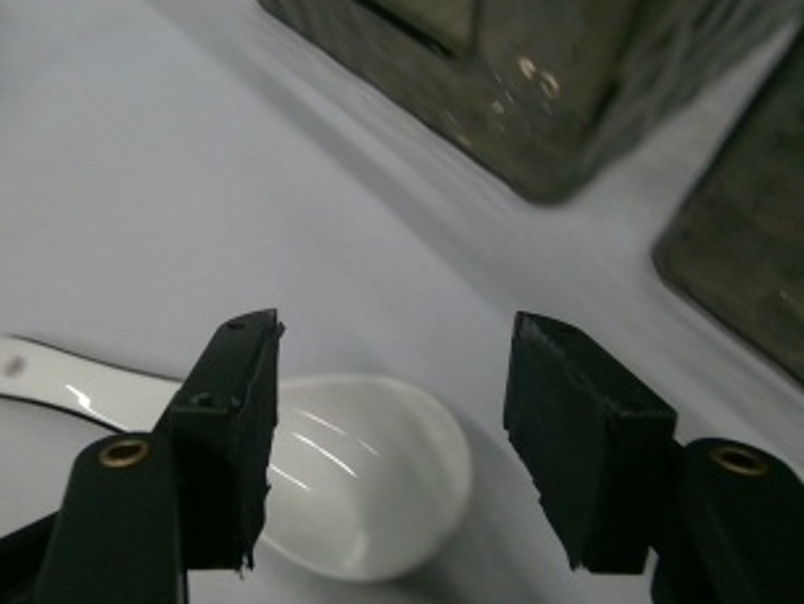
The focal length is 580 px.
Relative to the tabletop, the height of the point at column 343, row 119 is 0.0 cm.
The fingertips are 3.1 cm off the tabletop.
